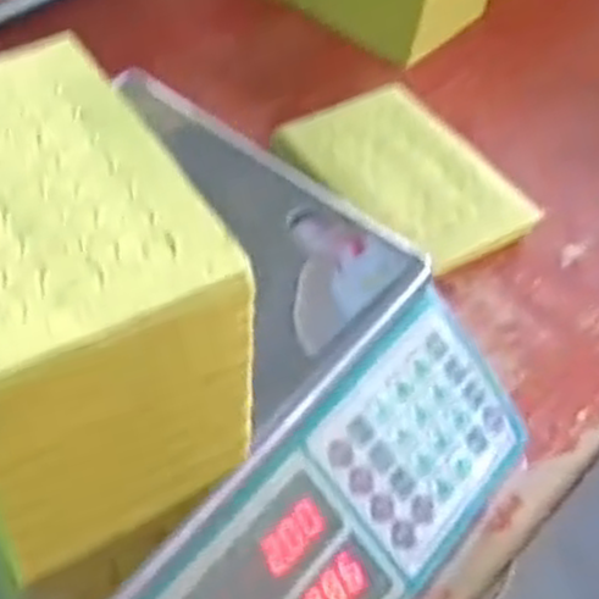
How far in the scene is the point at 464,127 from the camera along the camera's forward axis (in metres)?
0.748

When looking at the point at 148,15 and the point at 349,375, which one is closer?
the point at 349,375

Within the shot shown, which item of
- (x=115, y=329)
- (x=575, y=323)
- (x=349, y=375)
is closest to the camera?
(x=115, y=329)

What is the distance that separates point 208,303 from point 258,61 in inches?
18.39

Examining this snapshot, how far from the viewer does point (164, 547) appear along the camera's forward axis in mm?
408

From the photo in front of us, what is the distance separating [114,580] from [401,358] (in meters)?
0.196

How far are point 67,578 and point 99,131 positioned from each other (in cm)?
18.9

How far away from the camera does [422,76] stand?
76.6cm

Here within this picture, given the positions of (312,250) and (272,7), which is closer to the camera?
(312,250)

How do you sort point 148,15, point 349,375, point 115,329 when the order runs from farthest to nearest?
point 148,15 > point 349,375 > point 115,329

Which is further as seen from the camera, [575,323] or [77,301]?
[575,323]

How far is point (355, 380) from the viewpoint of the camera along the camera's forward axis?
0.492 meters

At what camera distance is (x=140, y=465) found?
1.268 ft

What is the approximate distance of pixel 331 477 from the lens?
47.5 centimetres

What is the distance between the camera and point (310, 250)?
0.516m

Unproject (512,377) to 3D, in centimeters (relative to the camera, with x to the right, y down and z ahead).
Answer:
(13.3, 4.9, 62.3)

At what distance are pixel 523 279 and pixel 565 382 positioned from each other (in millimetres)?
79

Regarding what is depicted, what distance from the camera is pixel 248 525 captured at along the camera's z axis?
44.3cm

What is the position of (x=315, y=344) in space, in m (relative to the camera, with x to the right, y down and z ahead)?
(0.007, 0.022, 0.476)

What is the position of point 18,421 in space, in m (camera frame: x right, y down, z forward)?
(-0.100, 0.044, 0.330)

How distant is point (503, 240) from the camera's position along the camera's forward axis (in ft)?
2.196

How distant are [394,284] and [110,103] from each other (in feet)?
0.609

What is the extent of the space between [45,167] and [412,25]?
1.489ft
